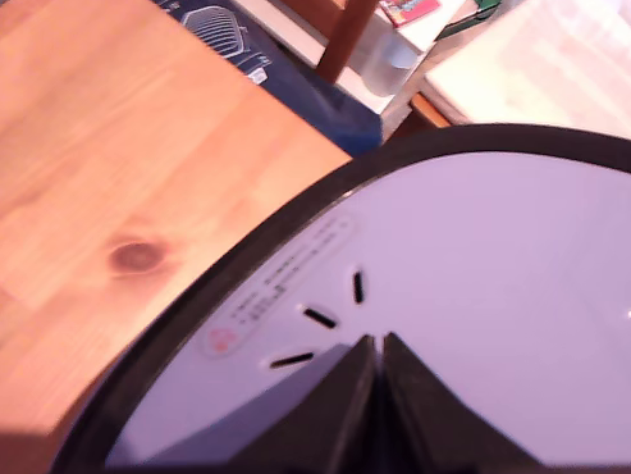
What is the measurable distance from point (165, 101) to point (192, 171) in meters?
0.056

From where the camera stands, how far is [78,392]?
1.127 ft

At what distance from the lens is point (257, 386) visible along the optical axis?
167 millimetres

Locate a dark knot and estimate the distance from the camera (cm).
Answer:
(137, 256), 37.4 cm

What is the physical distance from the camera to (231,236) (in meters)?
0.395

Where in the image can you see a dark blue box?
(183, 1)

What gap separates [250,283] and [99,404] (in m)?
0.053

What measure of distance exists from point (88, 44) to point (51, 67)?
30mm

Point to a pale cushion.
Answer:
(568, 53)

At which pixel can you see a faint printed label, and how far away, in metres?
(280,282), 0.184 metres

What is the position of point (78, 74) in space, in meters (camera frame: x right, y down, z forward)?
(-0.161, -0.111, 0.405)

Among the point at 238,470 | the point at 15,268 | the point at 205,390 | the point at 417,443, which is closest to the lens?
the point at 238,470

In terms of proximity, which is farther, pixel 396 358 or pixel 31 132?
pixel 31 132

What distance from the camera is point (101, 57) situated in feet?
1.357

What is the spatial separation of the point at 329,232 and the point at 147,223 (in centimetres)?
22.0

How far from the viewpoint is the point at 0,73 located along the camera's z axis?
15.48 inches

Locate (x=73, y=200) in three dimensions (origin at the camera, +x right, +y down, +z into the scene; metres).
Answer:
(-0.151, -0.023, 0.376)

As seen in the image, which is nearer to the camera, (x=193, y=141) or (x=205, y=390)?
(x=205, y=390)

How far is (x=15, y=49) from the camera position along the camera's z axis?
1.314 feet

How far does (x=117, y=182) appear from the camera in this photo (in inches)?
15.19

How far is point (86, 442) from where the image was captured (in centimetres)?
16.2
